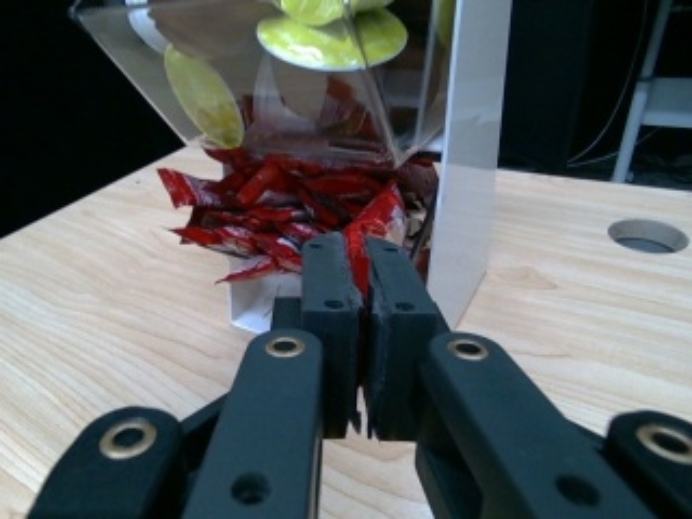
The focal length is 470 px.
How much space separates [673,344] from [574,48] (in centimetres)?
134.7

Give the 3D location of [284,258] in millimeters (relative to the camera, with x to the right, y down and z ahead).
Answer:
(-28, 0, 211)

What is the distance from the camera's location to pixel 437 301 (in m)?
0.250

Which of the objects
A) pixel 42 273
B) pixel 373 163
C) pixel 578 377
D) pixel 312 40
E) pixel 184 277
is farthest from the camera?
pixel 42 273

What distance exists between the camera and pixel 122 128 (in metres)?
0.941

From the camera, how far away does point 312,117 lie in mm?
186

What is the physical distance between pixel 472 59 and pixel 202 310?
0.781 feet

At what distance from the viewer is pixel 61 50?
31.84 inches

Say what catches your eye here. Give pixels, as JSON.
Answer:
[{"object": "red packet", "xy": [370, 232]}]

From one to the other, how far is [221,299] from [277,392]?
0.295m

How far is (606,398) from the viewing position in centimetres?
24.8

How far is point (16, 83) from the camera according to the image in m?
0.753

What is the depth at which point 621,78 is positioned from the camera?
1675 mm

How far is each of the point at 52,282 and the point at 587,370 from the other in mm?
404

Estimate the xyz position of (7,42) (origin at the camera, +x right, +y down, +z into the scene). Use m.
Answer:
(-0.560, -0.360, 0.732)

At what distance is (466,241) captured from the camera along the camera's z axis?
0.903 ft

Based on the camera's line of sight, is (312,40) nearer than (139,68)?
Yes
